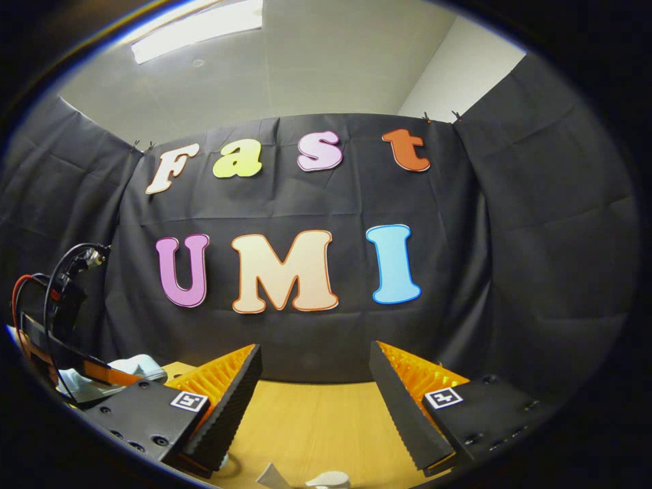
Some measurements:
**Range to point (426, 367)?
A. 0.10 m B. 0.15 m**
A

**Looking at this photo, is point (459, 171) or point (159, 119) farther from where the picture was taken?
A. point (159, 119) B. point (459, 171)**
A

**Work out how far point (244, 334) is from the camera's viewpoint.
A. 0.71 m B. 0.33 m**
A

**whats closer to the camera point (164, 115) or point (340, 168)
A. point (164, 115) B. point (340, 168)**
B

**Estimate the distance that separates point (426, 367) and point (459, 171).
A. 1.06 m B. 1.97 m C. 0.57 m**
A

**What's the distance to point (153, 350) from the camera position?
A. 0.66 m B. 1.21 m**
A

